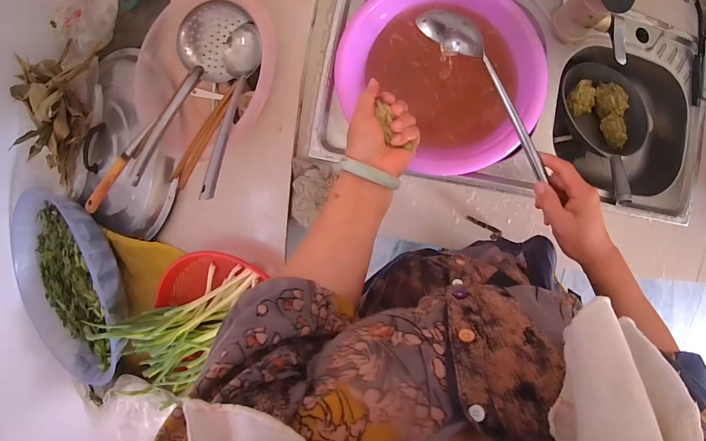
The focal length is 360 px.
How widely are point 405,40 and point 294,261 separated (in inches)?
17.45

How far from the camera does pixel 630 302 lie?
305 mm

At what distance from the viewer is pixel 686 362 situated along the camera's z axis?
227 mm

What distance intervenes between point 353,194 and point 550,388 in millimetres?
273

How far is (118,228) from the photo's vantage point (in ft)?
2.239

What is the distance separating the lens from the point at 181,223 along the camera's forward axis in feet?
2.229

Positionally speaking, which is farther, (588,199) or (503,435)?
(588,199)

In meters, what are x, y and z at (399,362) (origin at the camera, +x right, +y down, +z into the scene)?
(0.029, 0.096, 0.231)

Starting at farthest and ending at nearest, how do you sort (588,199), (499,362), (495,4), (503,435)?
(495,4)
(588,199)
(499,362)
(503,435)

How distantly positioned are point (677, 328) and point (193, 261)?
5.487 ft

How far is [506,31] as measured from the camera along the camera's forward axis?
506 millimetres

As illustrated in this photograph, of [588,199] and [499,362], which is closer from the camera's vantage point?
[499,362]

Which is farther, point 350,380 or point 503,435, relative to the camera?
point 350,380

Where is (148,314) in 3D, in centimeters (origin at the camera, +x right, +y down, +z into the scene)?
(-40.7, 19.3, 61.9)

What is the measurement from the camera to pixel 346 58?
1.878 ft

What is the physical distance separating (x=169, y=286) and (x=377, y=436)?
61.6cm

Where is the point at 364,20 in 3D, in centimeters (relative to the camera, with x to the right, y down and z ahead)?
(1.1, -33.6, 54.8)

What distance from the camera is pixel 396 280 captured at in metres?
0.411

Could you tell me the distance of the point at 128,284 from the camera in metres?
0.725

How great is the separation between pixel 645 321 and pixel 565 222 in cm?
15.3

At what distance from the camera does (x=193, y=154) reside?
52.1cm

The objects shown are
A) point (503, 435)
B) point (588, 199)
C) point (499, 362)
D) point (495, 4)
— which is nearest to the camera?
point (503, 435)

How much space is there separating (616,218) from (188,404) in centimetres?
64.1
